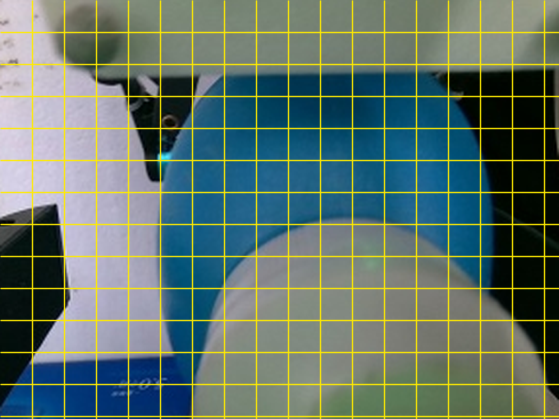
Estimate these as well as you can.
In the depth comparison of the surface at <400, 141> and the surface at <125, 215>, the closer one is the surface at <400, 141>.
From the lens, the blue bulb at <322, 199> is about seven centimetres away.
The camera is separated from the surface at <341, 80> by seven centimetres.
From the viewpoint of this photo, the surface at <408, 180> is seven centimetres away.
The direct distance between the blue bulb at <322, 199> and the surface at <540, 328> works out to five centimetres.
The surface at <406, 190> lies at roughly seven centimetres from the camera.
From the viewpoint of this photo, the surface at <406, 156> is seven centimetres away.
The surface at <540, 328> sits eight centimetres from the camera.
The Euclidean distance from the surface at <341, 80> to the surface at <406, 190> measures two centimetres.
